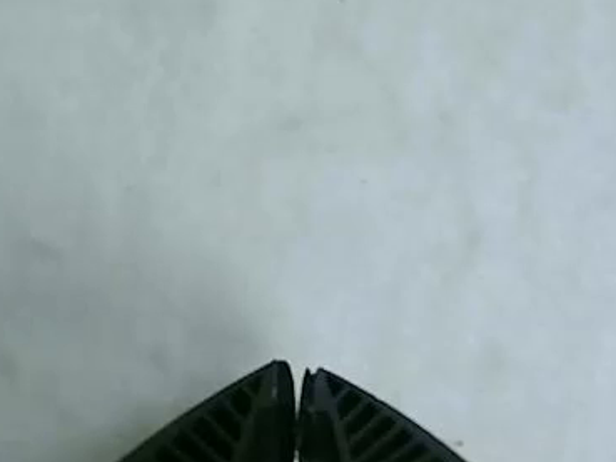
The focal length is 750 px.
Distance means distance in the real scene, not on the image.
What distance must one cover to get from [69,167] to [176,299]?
3.2 centimetres

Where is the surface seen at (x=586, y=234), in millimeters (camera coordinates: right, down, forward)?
(63, 1, 167)

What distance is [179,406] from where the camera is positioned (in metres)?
0.148

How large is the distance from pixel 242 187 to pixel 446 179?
43 millimetres

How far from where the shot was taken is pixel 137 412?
14.6 centimetres

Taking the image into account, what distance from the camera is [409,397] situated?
0.158 meters

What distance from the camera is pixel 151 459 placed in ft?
0.340

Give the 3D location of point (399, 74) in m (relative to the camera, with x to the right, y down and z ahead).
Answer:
(0.019, -0.032, 0.159)

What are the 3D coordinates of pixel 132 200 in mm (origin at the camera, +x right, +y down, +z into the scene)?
(-34, -6, 147)

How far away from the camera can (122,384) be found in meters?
0.146

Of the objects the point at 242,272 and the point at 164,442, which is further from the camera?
the point at 242,272

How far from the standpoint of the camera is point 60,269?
0.474 ft

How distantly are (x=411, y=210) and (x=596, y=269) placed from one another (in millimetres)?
46

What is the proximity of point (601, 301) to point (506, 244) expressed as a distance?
2.7 centimetres

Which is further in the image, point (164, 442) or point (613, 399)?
point (613, 399)

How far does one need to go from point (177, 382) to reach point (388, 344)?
44 millimetres

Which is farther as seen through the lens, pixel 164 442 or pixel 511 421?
pixel 511 421

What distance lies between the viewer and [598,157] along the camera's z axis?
6.61 inches

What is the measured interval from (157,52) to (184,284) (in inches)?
1.76

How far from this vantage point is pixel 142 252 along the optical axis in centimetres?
14.8

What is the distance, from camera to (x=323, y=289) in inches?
6.09
